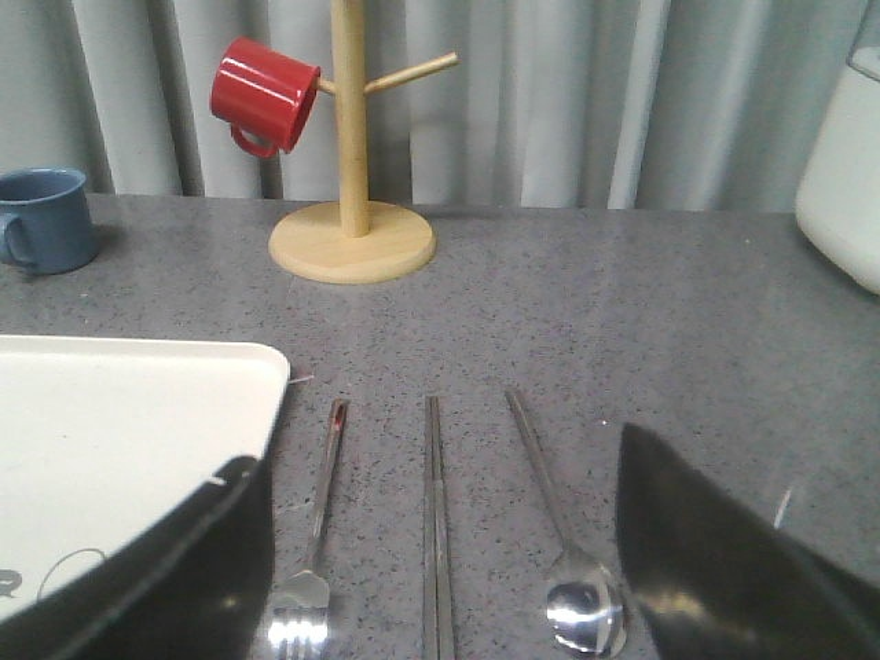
<question>The fork near (300, 601), relative to the gripper: left side or right side? Format: JSON</question>
<answer>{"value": "left"}</answer>
<question>As viewed from the wrist camera, by how much is the fork near (300, 601) above or below the gripper's line, in centimetres? Format: JSON Use signs: + is down.</question>
<answer>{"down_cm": 15.8}</answer>
<question>The distance from the gripper fingertips to the white plate near (117, 426) is what, in centimetres? Format: JSON</question>
<answer>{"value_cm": 34.7}</answer>
<question>pointing at the spoon near (585, 604): required horizontal and vertical move
In centimetres, please. Format: JSON Positive means left and down.</question>
<answer>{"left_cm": -6.5, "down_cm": 16.6}</answer>
<question>The fork near (300, 601): still ahead of the fingertips after they advance 8 cm in the direction they face? Format: JSON</question>
<answer>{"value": true}</answer>
